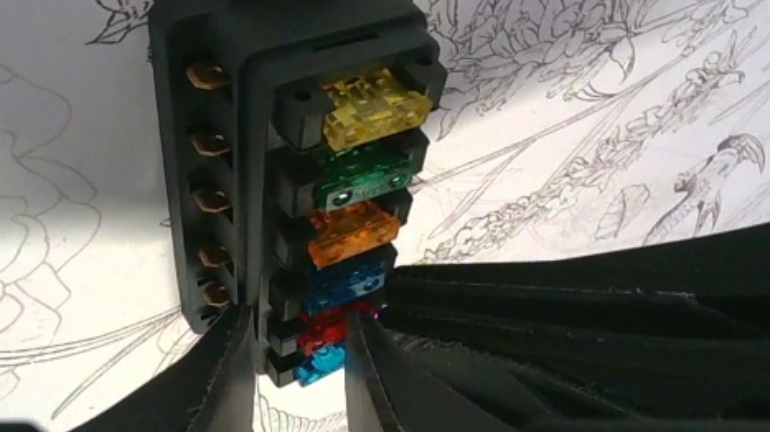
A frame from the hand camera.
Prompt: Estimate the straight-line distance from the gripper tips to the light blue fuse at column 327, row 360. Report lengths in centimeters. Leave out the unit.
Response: 2.1

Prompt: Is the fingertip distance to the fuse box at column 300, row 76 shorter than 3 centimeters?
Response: no

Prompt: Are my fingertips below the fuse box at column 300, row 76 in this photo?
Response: yes

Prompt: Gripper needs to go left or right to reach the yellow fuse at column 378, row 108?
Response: right

